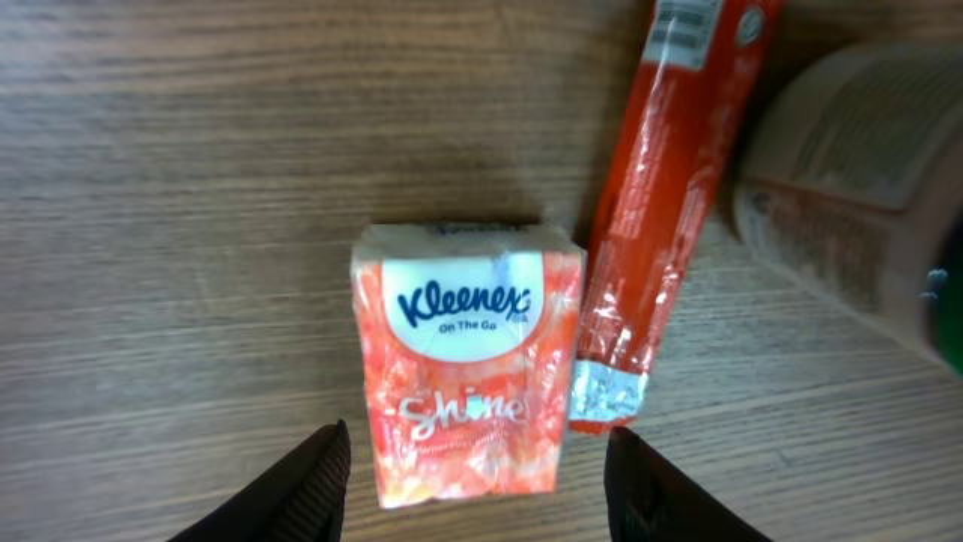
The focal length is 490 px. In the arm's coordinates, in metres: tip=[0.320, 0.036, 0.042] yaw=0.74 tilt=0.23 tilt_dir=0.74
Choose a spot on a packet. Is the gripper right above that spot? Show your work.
Packet: pixel (467, 286)
Going straight down, the gripper lands at: (456, 385)
Error right in the picture ~ 0.004 m
Error up in the picture ~ 0.025 m
Picture right, in the arm's axes = (cos(yaw), sin(yaw)) = (cos(0.74), sin(0.74)) = (0.738, 0.674)
Picture up, in the arm's axes = (-sin(yaw), cos(yaw)) = (-0.674, 0.738)
Move = error right * picture right + error up * picture up = 0.004 * (0.738, 0.674) + 0.025 * (-0.674, 0.738) = (-0.014, 0.021) m
Goal = tip + move = (0.320, 0.036) + (-0.014, 0.021) = (0.306, 0.057) m
Length of the move = sqrt((-0.014)**2 + 0.021**2) = 0.025 m
Lined up (within 0.02 m)? 0.025 >= 0.02, so no
